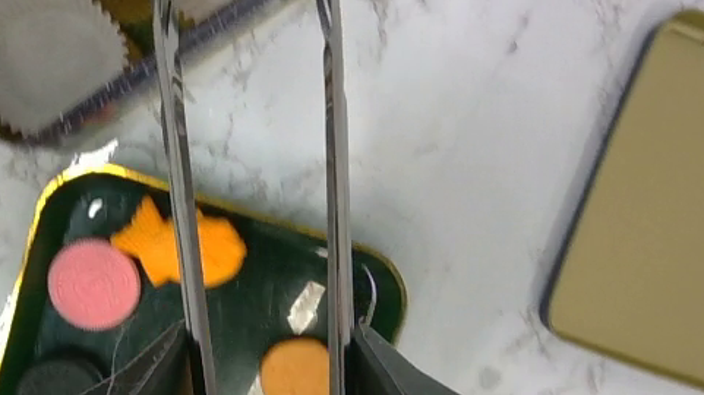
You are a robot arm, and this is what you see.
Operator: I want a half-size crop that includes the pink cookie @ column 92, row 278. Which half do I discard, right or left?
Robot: right
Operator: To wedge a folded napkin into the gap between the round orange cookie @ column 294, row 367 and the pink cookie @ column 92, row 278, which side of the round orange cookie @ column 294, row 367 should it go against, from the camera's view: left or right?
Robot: left
